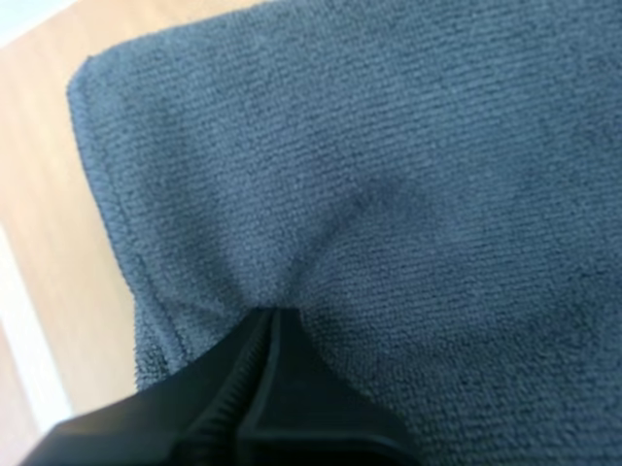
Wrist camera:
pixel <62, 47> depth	14 centimeters
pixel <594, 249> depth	11 centimeters
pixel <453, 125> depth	11 centimeters
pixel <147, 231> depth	11 centimeters
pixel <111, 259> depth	13 centimeters
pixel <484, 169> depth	11 centimeters
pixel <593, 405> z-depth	10 centimeters
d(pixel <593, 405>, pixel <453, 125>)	8 centimeters
